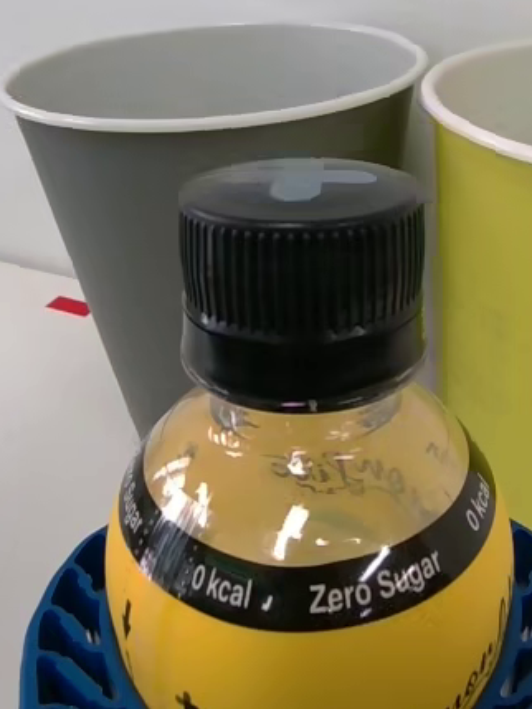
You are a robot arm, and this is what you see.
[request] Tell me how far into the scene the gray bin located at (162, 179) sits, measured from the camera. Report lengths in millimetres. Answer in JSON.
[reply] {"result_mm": 250}
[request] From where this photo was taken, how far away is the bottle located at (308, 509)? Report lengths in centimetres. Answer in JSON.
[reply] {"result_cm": 8.9}
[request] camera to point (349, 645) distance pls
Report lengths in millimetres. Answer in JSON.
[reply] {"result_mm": 85}
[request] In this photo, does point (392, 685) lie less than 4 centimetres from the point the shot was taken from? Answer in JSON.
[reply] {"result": false}
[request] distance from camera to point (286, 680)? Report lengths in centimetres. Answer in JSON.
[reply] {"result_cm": 8.6}
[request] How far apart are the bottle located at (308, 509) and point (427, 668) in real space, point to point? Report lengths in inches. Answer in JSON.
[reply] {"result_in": 1.1}
